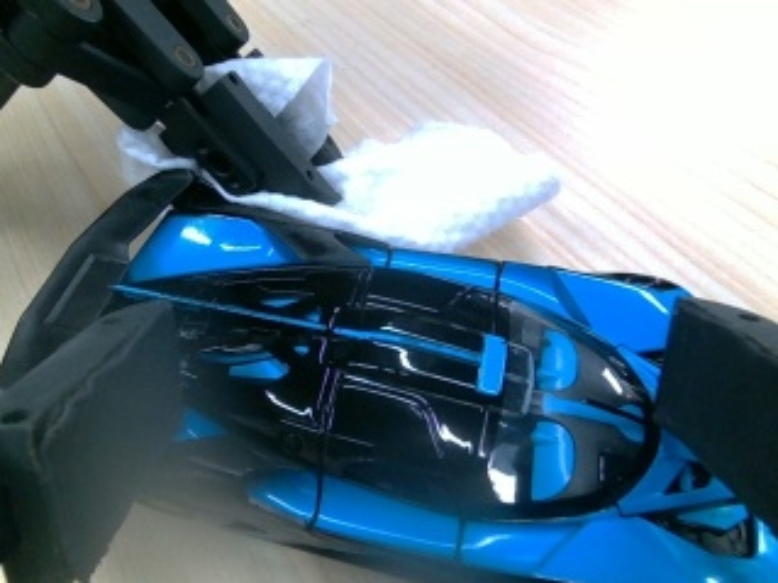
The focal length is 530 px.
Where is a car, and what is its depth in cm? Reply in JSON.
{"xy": [418, 391], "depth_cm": 8.8}
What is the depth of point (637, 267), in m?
0.143
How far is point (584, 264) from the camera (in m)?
0.144
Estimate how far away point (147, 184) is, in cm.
11.9
